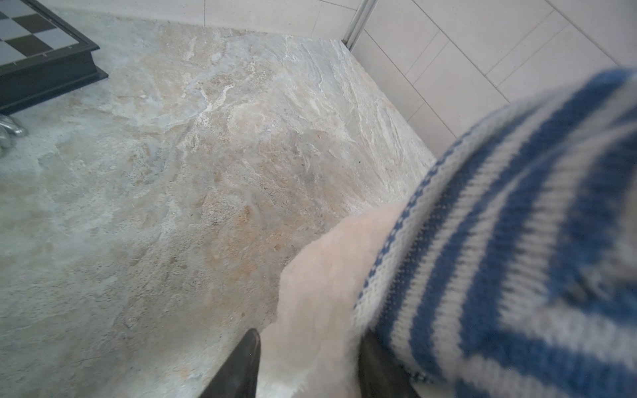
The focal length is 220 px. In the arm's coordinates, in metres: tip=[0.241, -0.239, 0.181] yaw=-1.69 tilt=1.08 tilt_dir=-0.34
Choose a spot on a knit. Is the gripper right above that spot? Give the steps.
Knit: at (478, 254)
Where the gripper would land: (239, 356)
Offset right in the picture: about 0.024 m
Offset up in the picture: about 0.014 m
Picture right, in the arm's axes = (cos(yaw), sin(yaw)) = (cos(-1.69), sin(-1.69)) = (-0.119, -0.993)
Picture up, in the arm's axes = (-sin(yaw), cos(yaw)) = (0.993, -0.119)
Move = offset right * picture right + offset up * picture up = 0.024 * (-0.119, -0.993) + 0.014 * (0.993, -0.119) = (0.011, -0.025) m
New position = tip + move = (0.241, -0.239) + (0.011, -0.025) = (0.252, -0.264) m
Distance to move = sqrt(0.011^2 + (-0.025)^2) = 0.027 m
Lined up (within 0.02 m)? 0.027 >= 0.02, so no
